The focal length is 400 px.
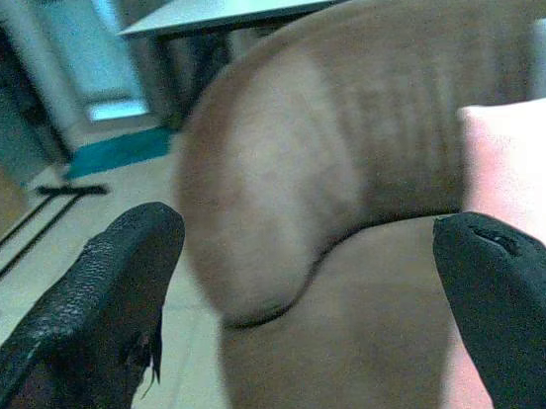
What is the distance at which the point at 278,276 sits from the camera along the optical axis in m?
0.564

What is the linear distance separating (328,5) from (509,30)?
0.306 meters

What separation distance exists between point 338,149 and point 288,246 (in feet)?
0.564

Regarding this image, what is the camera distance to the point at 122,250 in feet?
0.237

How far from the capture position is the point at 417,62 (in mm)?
609

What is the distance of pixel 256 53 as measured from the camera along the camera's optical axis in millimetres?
607

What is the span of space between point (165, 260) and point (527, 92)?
0.661 metres

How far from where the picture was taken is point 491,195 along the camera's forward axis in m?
0.420

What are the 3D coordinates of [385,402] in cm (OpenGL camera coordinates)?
(12.9, -22.8, -46.3)

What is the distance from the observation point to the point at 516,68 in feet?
1.925

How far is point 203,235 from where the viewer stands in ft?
1.665

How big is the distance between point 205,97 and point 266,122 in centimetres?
10.0

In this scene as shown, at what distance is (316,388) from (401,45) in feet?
1.654

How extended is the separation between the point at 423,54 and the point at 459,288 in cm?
60.6

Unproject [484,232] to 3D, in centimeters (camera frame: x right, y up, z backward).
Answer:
(4.4, -0.6, -8.2)

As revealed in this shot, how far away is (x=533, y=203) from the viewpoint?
1.251ft

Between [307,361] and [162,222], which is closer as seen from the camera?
[162,222]

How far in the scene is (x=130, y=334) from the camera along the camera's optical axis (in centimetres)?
7.2

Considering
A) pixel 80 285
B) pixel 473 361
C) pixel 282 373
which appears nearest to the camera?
pixel 80 285

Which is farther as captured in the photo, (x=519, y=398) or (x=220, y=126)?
(x=220, y=126)

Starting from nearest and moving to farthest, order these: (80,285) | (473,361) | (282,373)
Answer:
(80,285) < (473,361) < (282,373)

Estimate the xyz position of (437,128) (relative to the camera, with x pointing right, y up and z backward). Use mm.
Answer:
(260, 119, -629)

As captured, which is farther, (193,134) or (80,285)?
(193,134)
